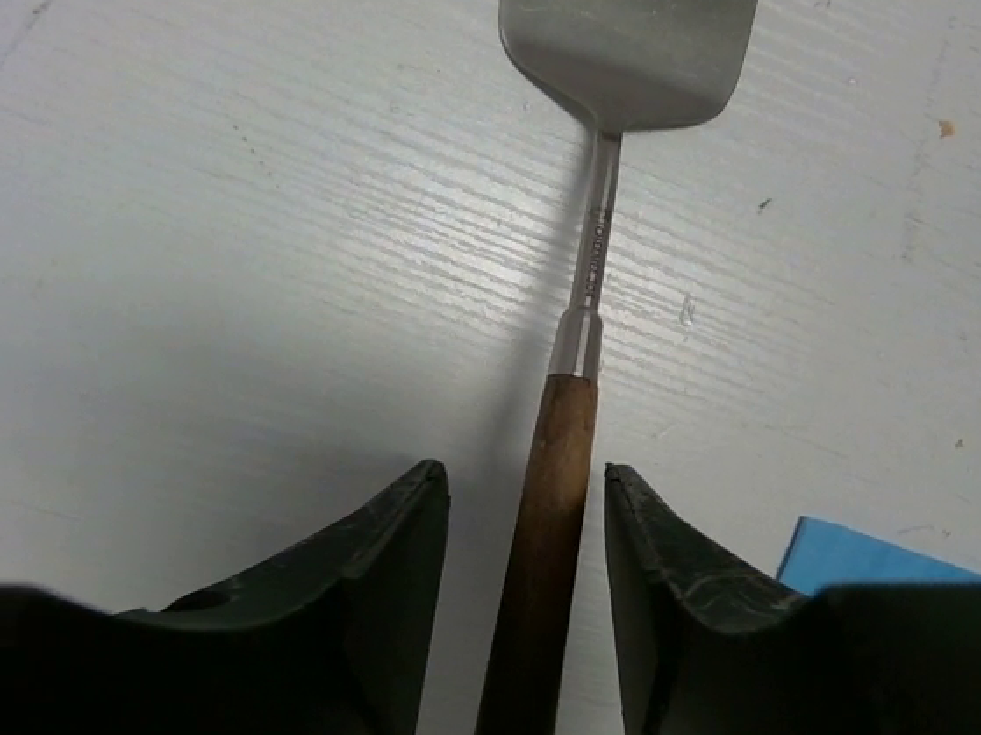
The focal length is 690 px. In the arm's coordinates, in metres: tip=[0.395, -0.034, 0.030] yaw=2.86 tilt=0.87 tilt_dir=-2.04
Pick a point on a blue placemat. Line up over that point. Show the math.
Blue placemat: at (829, 553)
Going straight down, the gripper lands at: (523, 478)
Offset right in the image ≈ 0.085 m
Offset up in the image ≈ -0.024 m
Image right, in the arm's axes = (cos(yaw), sin(yaw)) = (cos(2.86), sin(2.86)) = (-0.961, 0.278)
Image up, in the arm's axes = (-sin(yaw), cos(yaw)) = (-0.278, -0.961)
Move = offset right × image right + offset up × image up = 0.085 × (-0.961, 0.278) + (-0.024) × (-0.278, -0.961) = (-0.075, 0.047) m
Target = tip + move = (0.395, -0.034) + (-0.075, 0.047) = (0.320, 0.013) m
Length of the move = √((-0.075)² + 0.047²) = 0.089 m
Lined up already (within 0.02 m)? 0.089 ≥ 0.02, so no
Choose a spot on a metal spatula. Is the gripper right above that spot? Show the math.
Metal spatula: at (641, 48)
Going straight down, the gripper lands at: (523, 478)
Offset right in the image ≈ 0.030 m
Offset up in the image ≈ 0.100 m
Image right, in the arm's axes = (cos(yaw), sin(yaw)) = (cos(2.86), sin(2.86)) = (-0.961, 0.278)
Image up, in the arm's axes = (-sin(yaw), cos(yaw)) = (-0.278, -0.961)
Move = offset right × image right + offset up × image up = 0.030 × (-0.961, 0.278) + 0.100 × (-0.278, -0.961) = (-0.057, -0.088) m
Target = tip + move = (0.395, -0.034) + (-0.057, -0.088) = (0.338, -0.122) m
Length of the move = √((-0.057)² + (-0.088)²) = 0.105 m
Lined up (within 0.02 m)? 0.105 ≥ 0.02, so no
